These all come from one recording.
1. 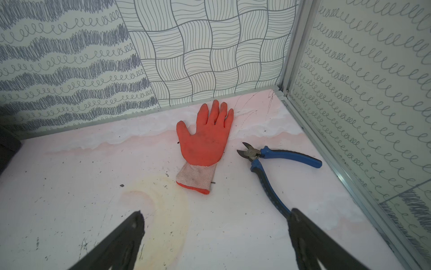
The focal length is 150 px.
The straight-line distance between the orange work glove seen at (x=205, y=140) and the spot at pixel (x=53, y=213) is 30.4 centimeters.
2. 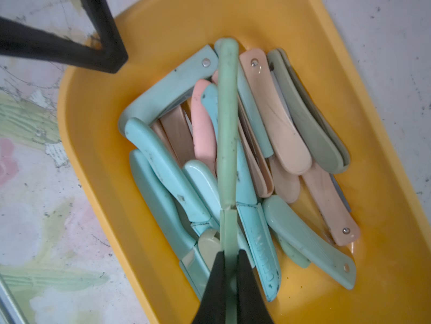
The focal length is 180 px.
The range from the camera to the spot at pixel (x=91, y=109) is 12.7 centimeters.
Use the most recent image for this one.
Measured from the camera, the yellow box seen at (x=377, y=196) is 10.7 centimeters away.
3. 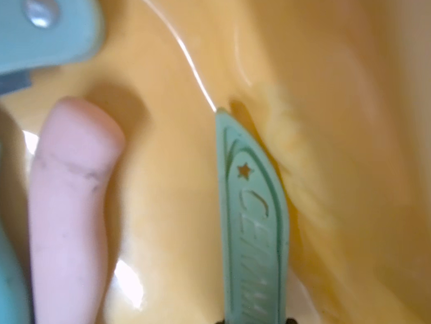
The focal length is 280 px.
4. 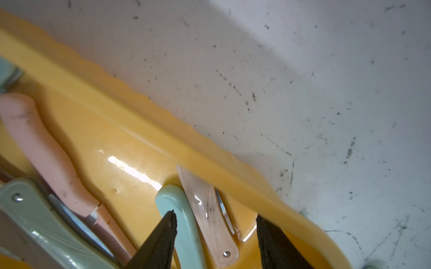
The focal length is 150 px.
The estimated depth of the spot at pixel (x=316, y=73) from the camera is 10.0 centimeters.
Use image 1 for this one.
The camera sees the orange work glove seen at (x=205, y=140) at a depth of 32.5 centimeters.
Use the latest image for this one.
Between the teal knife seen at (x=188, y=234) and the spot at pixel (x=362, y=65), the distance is 15.8 centimeters.
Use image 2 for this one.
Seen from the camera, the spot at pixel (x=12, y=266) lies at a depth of 20.7 centimeters.
